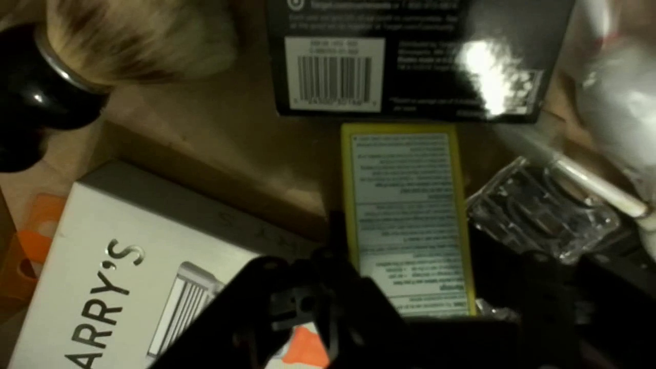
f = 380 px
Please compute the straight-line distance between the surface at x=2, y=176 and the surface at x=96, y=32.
10.2 centimeters.
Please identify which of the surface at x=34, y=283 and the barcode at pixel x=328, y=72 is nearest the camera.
The barcode at pixel x=328, y=72.
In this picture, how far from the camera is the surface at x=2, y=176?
16.8 centimeters.
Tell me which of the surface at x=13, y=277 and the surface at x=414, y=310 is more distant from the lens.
The surface at x=13, y=277.
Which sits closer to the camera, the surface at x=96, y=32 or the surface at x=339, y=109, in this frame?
The surface at x=96, y=32.
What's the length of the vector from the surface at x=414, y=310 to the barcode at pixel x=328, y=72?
9.3 centimeters.
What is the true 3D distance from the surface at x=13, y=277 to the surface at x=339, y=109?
16.7 centimeters.
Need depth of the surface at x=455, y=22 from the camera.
12.1 centimeters.
